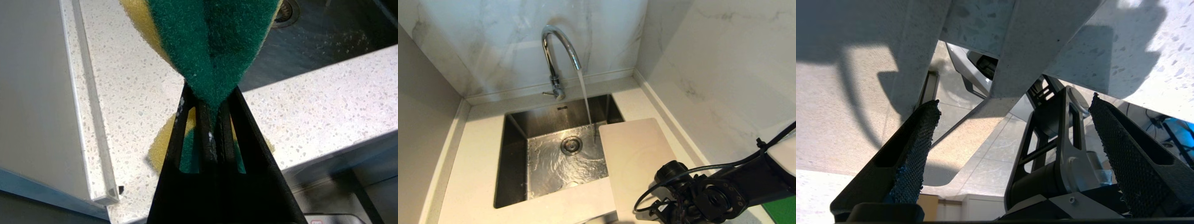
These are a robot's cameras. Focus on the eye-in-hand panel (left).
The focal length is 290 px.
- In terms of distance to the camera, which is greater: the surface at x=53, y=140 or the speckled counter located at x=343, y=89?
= speckled counter located at x=343, y=89
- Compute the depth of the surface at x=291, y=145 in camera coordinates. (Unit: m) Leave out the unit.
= 0.322
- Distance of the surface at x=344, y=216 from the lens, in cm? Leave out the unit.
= 87.6
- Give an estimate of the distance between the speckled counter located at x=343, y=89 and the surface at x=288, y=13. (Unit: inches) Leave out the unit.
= 16.2
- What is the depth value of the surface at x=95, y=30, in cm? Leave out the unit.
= 39.7
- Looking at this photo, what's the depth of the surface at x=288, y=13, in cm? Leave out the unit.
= 70.2
